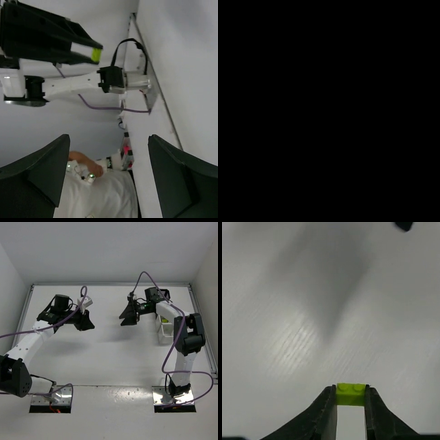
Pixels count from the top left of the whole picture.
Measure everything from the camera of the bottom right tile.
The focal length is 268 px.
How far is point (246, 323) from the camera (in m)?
0.319
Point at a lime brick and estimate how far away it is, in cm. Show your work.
Position in the image: (351, 392)
Endpoints: (351, 405), (352, 383)
Apparent size = √((352 − 351)² + (405 − 383)²) = 22 px
Physical size ≈ 1.2 cm
Distance from the camera = focal length × physical size / apparent size = 268 × 1.2 / 22 = 14.6 cm
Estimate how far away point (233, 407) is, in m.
0.303
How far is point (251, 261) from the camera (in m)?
0.329
